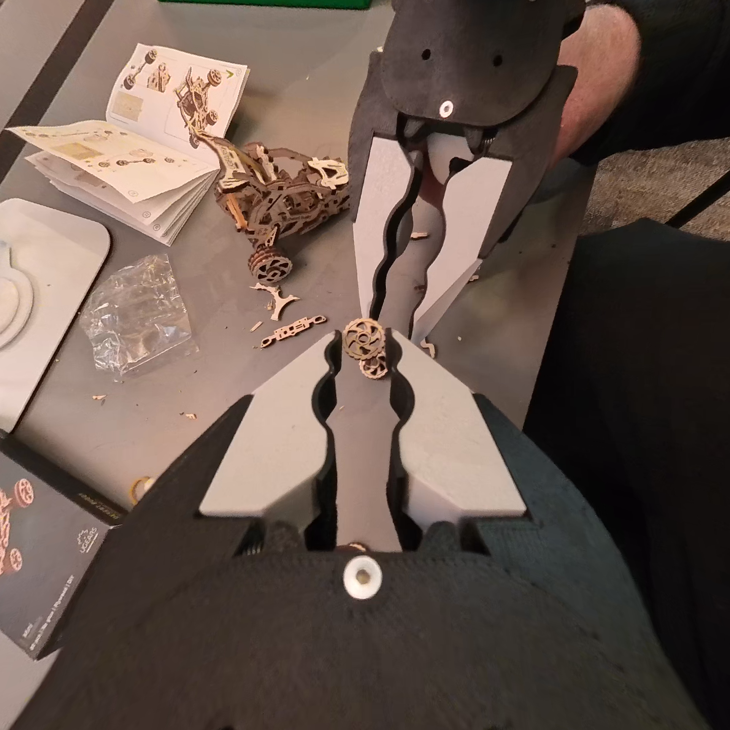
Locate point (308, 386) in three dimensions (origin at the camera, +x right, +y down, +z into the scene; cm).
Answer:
(-1.8, 0.7, 9.7)

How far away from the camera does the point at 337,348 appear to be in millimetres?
122

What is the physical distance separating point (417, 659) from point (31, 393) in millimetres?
378

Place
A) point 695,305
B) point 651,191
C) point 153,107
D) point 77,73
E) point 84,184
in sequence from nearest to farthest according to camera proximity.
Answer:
point 695,305 → point 84,184 → point 153,107 → point 77,73 → point 651,191

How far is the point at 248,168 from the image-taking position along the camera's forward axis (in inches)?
8.23

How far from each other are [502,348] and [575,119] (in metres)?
0.129

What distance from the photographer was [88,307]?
0.852 feet

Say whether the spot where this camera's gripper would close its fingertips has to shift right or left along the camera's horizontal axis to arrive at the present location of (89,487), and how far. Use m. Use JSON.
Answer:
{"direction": "left", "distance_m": 0.217}

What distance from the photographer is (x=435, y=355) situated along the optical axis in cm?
22.4

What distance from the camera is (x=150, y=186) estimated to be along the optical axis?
0.255m

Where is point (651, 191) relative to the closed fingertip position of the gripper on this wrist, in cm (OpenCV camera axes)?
(84.5, -49.9, 75.3)

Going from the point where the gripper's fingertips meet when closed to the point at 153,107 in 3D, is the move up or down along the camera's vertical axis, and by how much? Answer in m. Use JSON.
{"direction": "up", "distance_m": 0.239}

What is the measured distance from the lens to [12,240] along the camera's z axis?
0.310 m

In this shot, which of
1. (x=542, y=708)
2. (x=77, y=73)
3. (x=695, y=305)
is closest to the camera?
(x=542, y=708)

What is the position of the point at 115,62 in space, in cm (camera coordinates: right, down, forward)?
(-28.4, -34.4, 34.8)

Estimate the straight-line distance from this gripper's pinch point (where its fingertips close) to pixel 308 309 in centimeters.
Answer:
11.0

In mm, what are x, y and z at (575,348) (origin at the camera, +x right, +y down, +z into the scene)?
(177, -14, 257)

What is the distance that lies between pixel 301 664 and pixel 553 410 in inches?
11.10

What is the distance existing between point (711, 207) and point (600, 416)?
3.678ft

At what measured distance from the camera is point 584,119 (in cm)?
15.6

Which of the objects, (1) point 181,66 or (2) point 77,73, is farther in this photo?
(2) point 77,73

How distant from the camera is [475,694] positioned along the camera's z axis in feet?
0.126

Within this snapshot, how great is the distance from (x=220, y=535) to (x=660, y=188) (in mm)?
1351

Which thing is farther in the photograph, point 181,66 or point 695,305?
point 181,66

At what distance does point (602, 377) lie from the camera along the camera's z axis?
24.5cm

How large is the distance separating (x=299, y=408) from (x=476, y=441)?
4.9 centimetres

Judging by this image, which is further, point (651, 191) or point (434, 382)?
point (651, 191)
